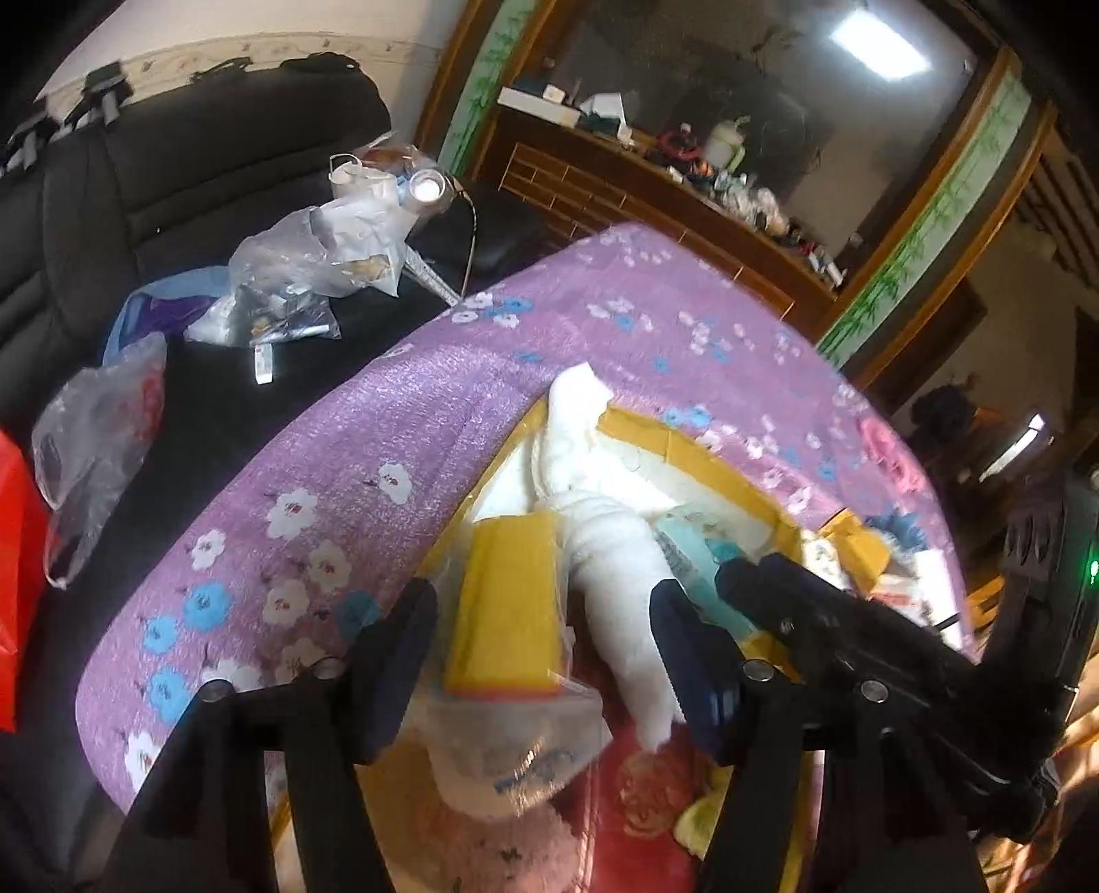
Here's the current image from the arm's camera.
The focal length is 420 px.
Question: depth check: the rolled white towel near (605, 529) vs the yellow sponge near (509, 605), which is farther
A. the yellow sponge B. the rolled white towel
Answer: B

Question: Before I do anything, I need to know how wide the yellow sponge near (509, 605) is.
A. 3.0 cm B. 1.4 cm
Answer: A

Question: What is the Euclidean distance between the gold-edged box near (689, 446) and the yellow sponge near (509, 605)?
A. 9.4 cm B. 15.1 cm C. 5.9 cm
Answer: B

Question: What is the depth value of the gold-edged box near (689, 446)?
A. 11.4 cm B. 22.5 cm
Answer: B

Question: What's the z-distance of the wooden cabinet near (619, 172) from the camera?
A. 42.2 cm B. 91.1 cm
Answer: B

